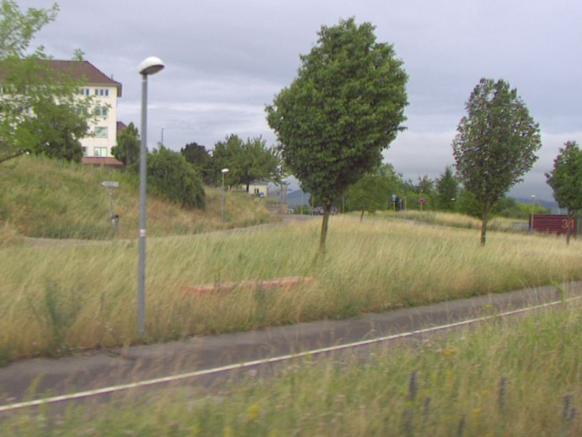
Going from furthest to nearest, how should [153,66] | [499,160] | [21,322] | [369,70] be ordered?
1. [499,160]
2. [369,70]
3. [153,66]
4. [21,322]

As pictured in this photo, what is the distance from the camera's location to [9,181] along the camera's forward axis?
37.1m

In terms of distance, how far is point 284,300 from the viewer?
13.5 meters

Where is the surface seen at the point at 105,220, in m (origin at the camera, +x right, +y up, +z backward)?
(-9.41, -0.10, -36.19)

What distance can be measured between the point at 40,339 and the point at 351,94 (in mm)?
13535

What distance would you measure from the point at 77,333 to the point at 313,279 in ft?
21.4

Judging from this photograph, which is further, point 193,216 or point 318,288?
point 193,216

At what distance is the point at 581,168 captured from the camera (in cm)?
4394

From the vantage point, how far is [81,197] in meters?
39.5

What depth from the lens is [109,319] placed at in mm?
10972

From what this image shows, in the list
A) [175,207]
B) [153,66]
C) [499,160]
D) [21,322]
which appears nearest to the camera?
[21,322]

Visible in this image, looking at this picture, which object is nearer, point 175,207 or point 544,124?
point 544,124

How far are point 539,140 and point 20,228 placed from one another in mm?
22673

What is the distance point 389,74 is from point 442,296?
251 inches

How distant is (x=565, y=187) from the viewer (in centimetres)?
4411

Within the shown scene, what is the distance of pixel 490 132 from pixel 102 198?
826 inches

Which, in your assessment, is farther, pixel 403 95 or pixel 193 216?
pixel 193 216

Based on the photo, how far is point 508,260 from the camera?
2433 centimetres

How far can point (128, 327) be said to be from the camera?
10.7 m

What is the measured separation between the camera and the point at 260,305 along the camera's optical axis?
1304 cm

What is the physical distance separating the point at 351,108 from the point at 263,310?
9.07 meters

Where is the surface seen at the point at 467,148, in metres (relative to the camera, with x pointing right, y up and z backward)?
(7.32, 2.85, -33.11)

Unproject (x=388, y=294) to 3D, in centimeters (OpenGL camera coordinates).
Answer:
(208, -162, -1685)
